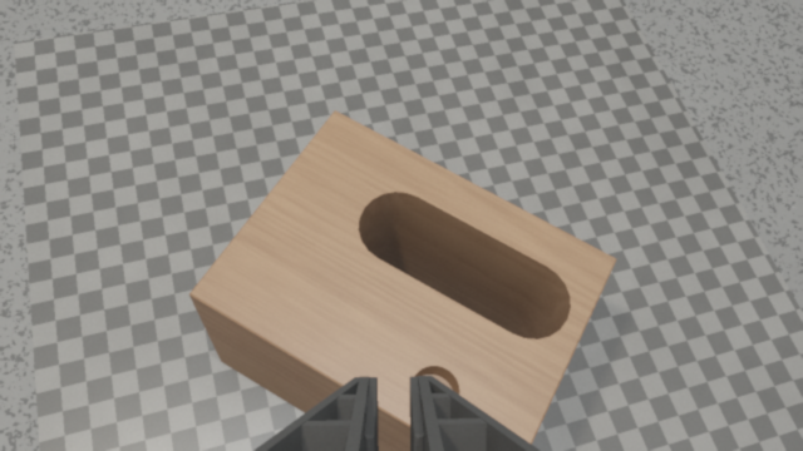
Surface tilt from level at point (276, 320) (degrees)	0
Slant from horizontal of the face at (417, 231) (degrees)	90
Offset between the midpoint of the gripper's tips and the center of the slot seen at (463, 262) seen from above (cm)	7.3
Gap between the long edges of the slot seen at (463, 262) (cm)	2.7
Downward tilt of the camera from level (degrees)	62
